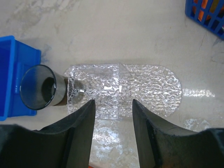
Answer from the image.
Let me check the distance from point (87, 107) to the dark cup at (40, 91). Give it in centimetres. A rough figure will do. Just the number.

22

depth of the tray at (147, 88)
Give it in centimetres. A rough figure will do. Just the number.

30

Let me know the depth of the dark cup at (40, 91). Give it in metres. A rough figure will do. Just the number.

0.29

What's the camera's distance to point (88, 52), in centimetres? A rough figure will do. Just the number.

35

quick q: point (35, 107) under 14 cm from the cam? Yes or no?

no

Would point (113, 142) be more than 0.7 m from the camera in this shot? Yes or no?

no

